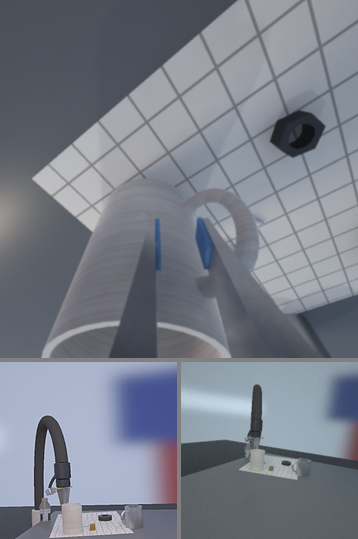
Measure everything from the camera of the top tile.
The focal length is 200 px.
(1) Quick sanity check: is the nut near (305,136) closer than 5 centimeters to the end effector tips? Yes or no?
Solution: no
